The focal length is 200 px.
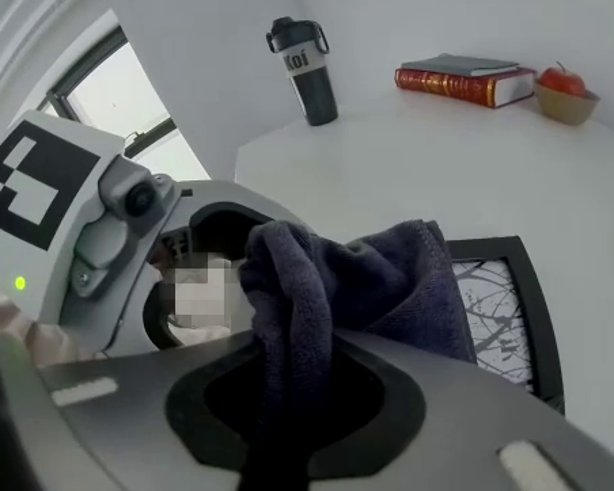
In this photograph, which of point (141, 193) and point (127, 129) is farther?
point (127, 129)

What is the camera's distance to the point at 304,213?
0.21 m

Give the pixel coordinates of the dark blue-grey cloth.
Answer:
(344, 281)

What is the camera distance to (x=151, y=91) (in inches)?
42.81

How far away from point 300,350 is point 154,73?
172.2 centimetres

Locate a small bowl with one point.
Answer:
[568, 107]

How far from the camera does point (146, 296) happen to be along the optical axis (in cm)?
8.9

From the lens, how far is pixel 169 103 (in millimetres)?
1044

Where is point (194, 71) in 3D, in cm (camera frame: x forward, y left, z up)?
(94.8, 72.6, 111.1)

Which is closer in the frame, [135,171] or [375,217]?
[135,171]

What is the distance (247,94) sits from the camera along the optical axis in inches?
44.36

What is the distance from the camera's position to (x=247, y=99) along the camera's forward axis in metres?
1.15

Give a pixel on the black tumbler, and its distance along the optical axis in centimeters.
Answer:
(300, 72), 30.1 centimeters

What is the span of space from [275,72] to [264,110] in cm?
26.8

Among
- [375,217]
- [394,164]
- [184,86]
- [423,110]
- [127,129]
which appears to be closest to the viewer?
[375,217]

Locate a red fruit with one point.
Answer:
(561, 82)

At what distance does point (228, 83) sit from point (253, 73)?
6.83 inches

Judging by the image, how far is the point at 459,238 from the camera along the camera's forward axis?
134 mm

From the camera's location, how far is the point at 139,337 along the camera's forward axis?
0.08m

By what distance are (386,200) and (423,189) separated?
0.125 ft

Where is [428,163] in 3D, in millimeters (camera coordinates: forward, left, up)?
(200, -137, 90)
